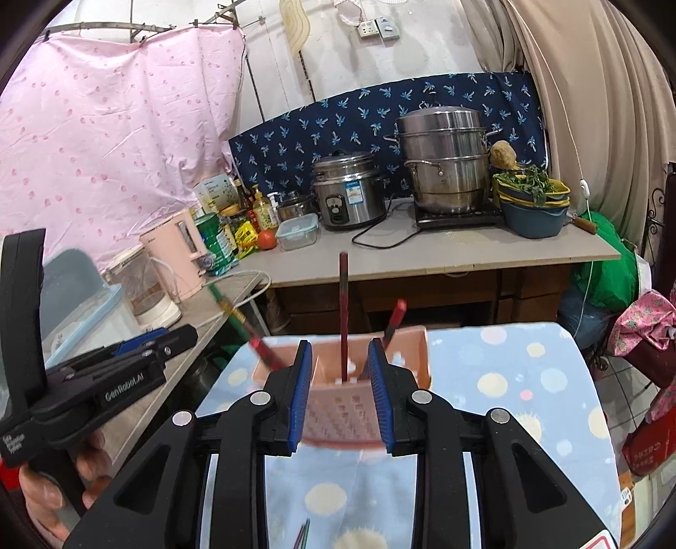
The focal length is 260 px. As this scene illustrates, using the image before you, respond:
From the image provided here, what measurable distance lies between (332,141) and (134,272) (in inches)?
36.05

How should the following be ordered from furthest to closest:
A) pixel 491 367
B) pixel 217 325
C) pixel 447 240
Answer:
1. pixel 447 240
2. pixel 217 325
3. pixel 491 367

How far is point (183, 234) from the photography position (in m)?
0.686

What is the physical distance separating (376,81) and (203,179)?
2.995 ft

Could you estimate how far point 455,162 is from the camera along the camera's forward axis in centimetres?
62.3

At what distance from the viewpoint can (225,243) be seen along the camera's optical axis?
2.810 feet

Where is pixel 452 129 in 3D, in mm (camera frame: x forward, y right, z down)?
(575, 306, -422)

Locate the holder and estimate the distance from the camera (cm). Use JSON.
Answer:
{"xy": [338, 406], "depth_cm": 24.7}

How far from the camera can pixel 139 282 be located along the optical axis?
63.4 centimetres

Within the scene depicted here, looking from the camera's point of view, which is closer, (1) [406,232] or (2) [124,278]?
(2) [124,278]

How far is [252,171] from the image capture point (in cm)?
118.3

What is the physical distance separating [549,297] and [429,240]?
46.6 cm

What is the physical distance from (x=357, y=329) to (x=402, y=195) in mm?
641

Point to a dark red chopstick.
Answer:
[344,316]

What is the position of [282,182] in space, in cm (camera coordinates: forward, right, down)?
(119.8, -28.2, -49.9)

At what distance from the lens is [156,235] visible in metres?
0.603

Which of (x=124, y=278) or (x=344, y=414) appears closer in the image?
(x=344, y=414)

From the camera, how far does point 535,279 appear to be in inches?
24.69

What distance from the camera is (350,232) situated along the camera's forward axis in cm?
91.3
